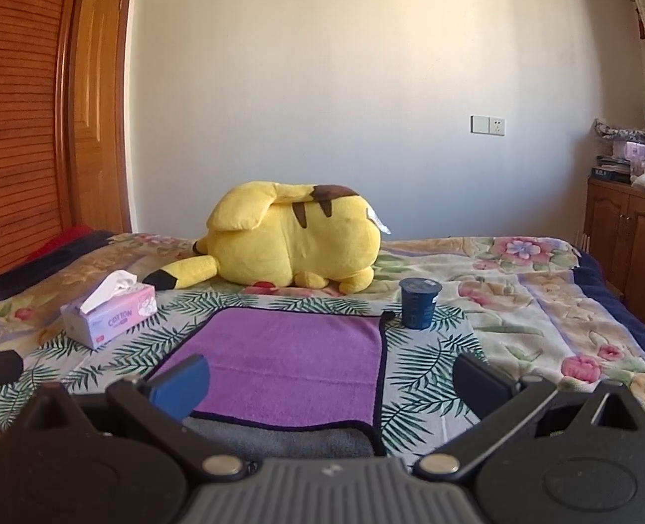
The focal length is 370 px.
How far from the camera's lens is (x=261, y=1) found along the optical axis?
151.5cm

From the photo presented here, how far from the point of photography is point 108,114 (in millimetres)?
1651

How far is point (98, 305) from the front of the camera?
49.5 centimetres

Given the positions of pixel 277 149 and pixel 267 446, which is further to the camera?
pixel 277 149

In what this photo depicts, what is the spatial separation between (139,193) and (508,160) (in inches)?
78.73

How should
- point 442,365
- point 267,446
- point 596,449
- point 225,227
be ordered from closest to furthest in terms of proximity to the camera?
1. point 596,449
2. point 267,446
3. point 442,365
4. point 225,227

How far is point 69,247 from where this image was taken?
86.0cm

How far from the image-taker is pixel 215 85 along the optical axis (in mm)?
1693

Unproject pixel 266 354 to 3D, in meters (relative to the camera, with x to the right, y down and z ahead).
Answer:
(-0.076, 0.124, 0.485)

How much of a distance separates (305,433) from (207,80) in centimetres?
184.9

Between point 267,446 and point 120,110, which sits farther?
point 120,110

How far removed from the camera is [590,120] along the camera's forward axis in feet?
4.615

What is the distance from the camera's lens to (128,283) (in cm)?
56.8

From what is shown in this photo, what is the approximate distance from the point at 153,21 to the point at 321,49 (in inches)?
40.04

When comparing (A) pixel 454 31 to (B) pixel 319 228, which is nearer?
(B) pixel 319 228

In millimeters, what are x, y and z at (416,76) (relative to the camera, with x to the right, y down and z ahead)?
(434, -874, 1536)

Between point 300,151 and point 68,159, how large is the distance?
1.103 m

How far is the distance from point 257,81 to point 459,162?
1.063 m

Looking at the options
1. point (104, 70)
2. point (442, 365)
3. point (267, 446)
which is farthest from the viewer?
point (104, 70)

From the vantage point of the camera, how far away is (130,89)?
5.769 ft

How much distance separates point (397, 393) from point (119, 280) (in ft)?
1.518

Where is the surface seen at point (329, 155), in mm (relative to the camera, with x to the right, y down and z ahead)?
(31, -510, 1728)

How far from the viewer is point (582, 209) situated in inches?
61.26
